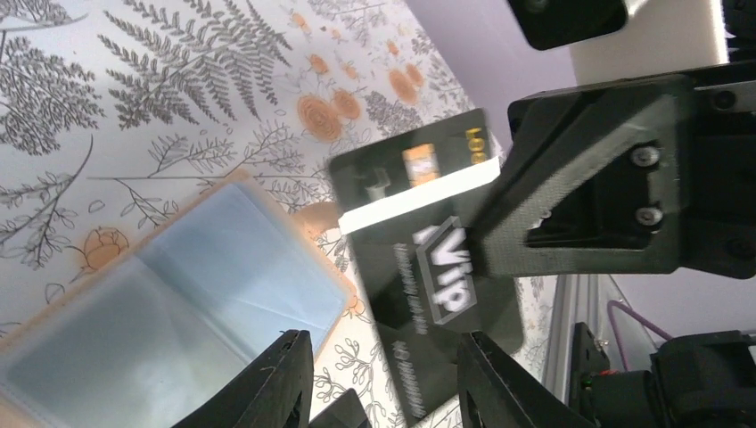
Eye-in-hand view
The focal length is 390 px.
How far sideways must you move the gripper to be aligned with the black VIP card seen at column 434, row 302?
1.3 cm to the right
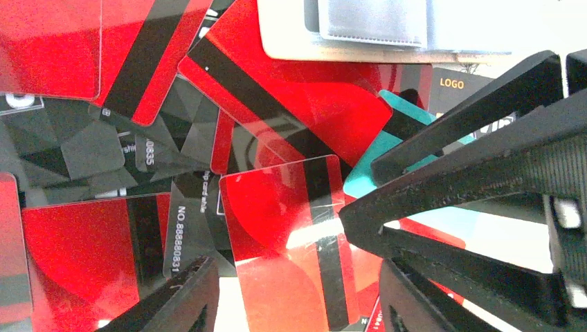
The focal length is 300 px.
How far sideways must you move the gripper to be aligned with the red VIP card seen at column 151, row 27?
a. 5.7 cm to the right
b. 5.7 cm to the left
b
